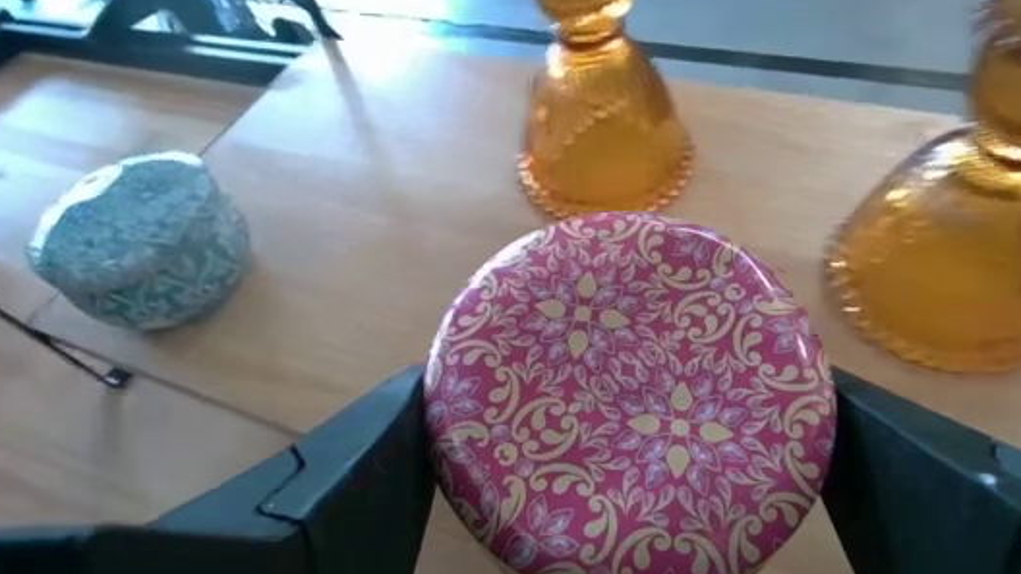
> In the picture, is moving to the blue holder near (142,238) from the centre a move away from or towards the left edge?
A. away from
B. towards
B.
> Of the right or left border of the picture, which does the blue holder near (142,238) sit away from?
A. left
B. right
B.
